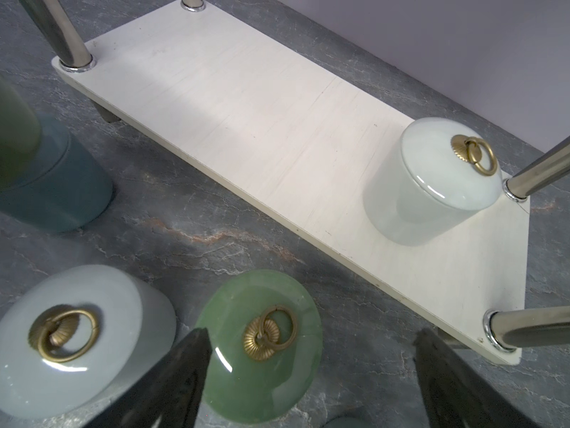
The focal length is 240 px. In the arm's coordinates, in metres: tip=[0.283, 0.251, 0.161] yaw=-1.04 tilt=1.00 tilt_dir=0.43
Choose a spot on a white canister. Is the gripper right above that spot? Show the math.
White canister: pixel (77, 333)
Going straight down, the gripper lands at: (294, 349)
Gap right in the picture ≈ -0.121 m
Gap up in the picture ≈ 0.005 m
Picture right, in the arm's axes = (cos(yaw), sin(yaw)) = (cos(-1.04), sin(-1.04)) = (0.506, -0.862)
Picture up, in the arm's axes = (-sin(yaw), cos(yaw)) = (0.862, 0.506)
Move = gap right × picture right + gap up × picture up = -0.121 × (0.506, -0.862) + 0.005 × (0.862, 0.506) = (-0.057, 0.107) m
Goal = tip + move = (0.283, 0.251) + (-0.057, 0.107) = (0.226, 0.358) m
Length of the move = √((-0.057)² + 0.107²) = 0.121 m
Lined up (within 0.02 m)? 0.121 ≥ 0.02, so no
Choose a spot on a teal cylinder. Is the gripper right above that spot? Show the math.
Teal cylinder: pixel (61, 192)
Going straight down, the gripper lands at: (294, 349)
Gap right in the picture ≈ -0.197 m
Gap up in the picture ≈ 0.104 m
Picture right, in the arm's axes = (cos(yaw), sin(yaw)) = (cos(-1.04), sin(-1.04)) = (0.506, -0.862)
Picture up, in the arm's axes = (-sin(yaw), cos(yaw)) = (0.862, 0.506)
Move = gap right × picture right + gap up × picture up = -0.197 × (0.506, -0.862) + 0.104 × (0.862, 0.506) = (-0.010, 0.222) m
Goal = tip + move = (0.283, 0.251) + (-0.010, 0.222) = (0.273, 0.473) m
Length of the move = √((-0.010)² + 0.222²) = 0.222 m
Lined up (within 0.02 m)? 0.222 ≥ 0.02, so no
